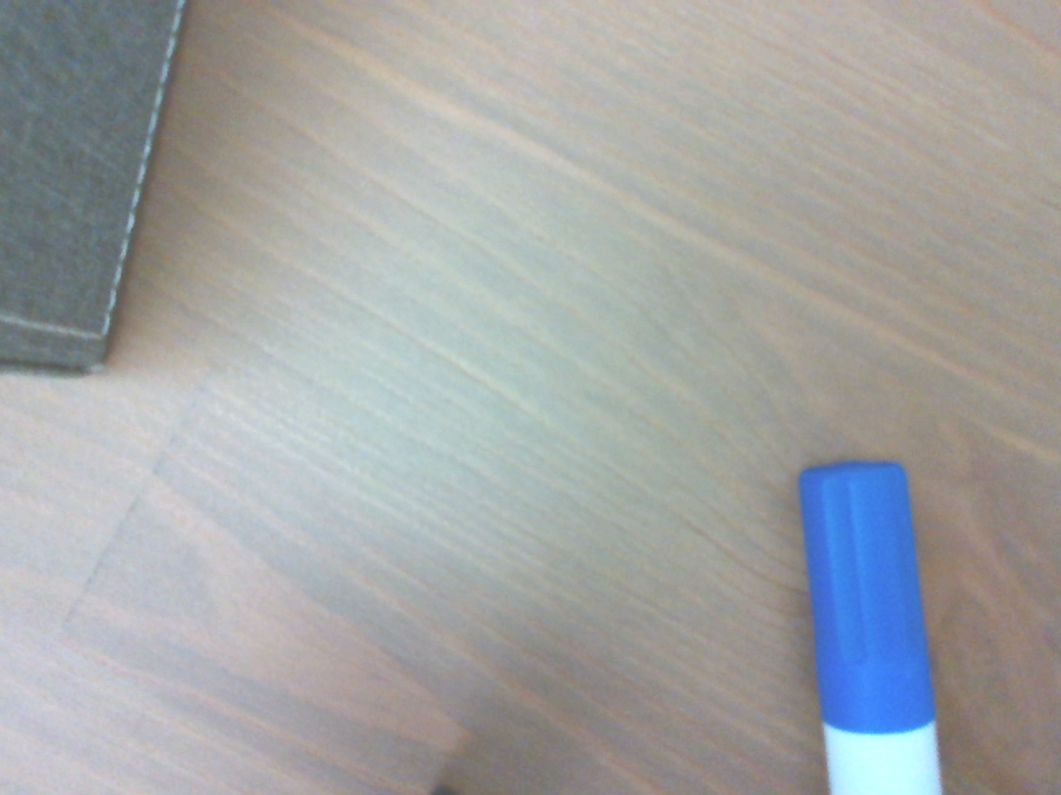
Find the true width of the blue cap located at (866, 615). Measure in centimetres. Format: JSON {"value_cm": 1.5}
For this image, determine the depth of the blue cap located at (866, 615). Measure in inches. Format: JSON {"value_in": 5.4}
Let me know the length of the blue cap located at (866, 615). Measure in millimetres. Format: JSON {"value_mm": 37}
